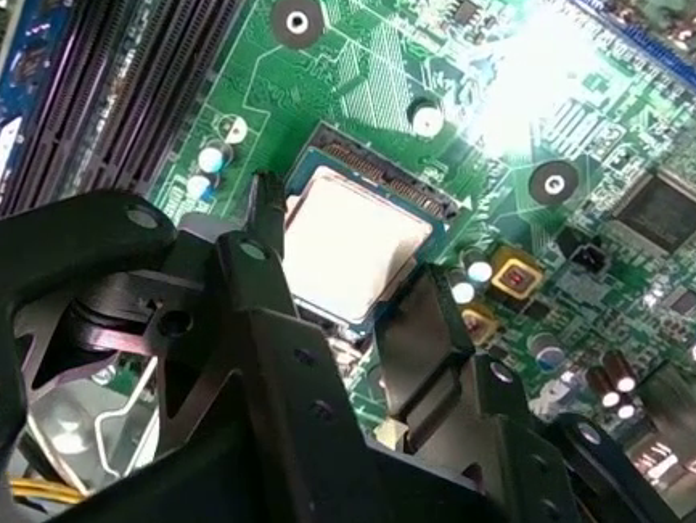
The spot at pixel (611, 185) sits 16.7 cm from the camera.
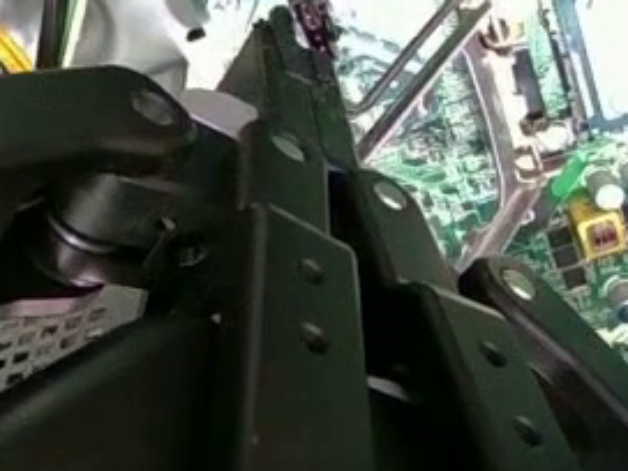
The spot at pixel (275, 232) sits 9.7 cm from the camera.
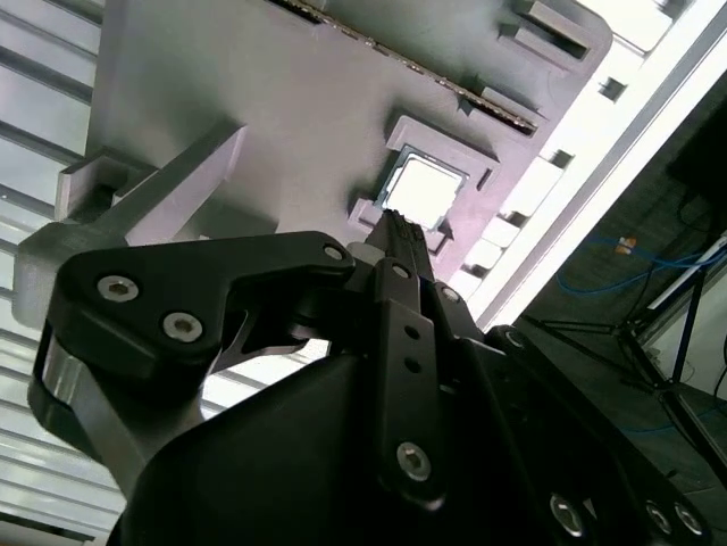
The spot at pixel (116, 287) sits 7.5 cm from the camera.
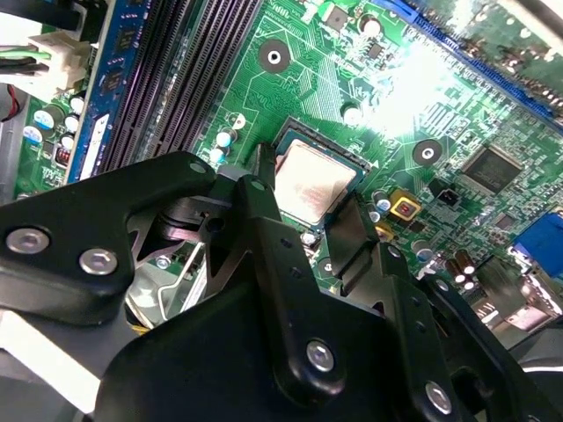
The spot at pixel (434, 53) sits 12.8 cm from the camera.
